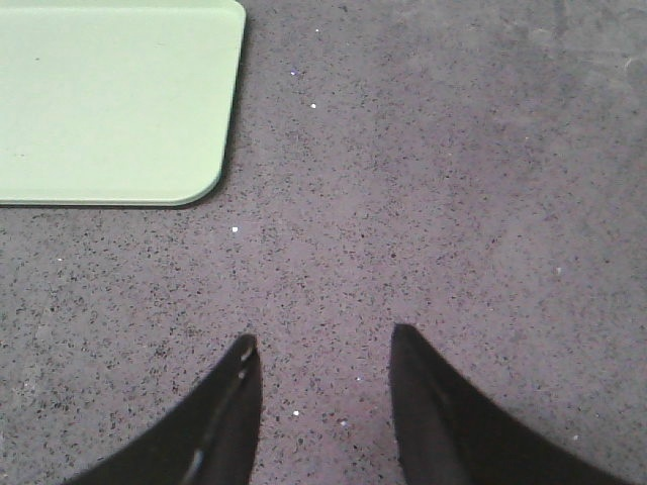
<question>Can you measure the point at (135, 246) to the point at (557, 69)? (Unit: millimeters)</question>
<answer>401 millimeters</answer>
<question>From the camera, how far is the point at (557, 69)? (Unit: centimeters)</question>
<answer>The camera is 46.4 centimeters from the point at (557, 69).</answer>
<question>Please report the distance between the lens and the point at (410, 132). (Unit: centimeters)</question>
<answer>Close to 42.2 centimeters.</answer>
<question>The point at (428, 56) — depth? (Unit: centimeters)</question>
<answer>It's about 47.8 centimeters away.</answer>
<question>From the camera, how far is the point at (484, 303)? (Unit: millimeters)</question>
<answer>The point at (484, 303) sits about 332 millimeters away.</answer>
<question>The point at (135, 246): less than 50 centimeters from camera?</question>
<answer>yes</answer>
